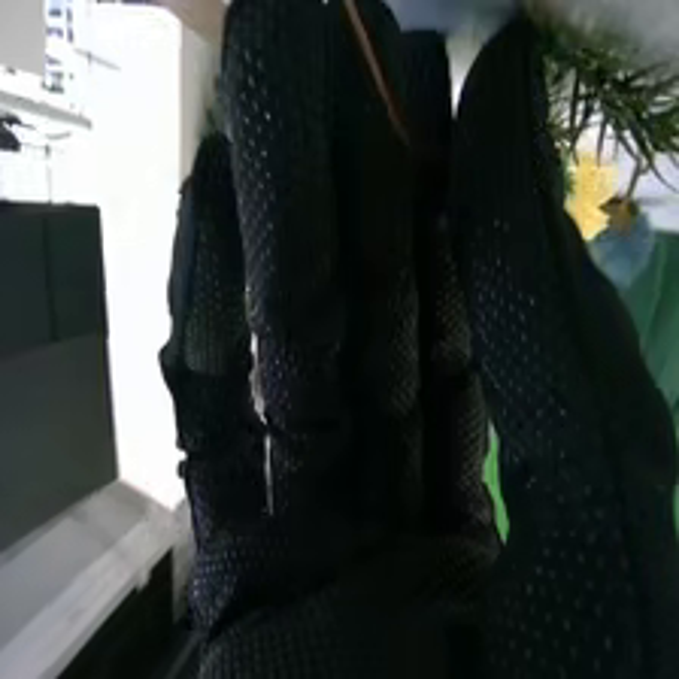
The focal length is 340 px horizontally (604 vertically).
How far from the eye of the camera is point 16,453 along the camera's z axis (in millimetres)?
621

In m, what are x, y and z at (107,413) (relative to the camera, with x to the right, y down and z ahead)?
(-0.521, 0.096, 0.753)

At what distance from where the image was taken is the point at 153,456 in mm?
2451

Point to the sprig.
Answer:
(595, 92)

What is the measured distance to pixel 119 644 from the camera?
6.883 feet

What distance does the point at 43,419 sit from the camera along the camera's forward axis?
0.654 meters

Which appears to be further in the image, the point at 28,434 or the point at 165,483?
the point at 165,483

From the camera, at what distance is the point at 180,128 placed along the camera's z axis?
7.655 feet

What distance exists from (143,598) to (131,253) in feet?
4.369

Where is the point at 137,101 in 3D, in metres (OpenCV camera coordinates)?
(-1.397, -0.904, 2.316)

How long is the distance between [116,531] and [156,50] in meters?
1.848

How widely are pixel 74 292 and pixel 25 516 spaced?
25.0cm

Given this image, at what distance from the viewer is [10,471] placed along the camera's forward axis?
614 millimetres

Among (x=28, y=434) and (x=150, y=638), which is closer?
(x=28, y=434)

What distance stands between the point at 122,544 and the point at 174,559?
1.074 feet

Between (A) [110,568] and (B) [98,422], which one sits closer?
(B) [98,422]

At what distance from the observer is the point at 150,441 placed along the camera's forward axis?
8.077 ft

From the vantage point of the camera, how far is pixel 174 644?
7.502 feet
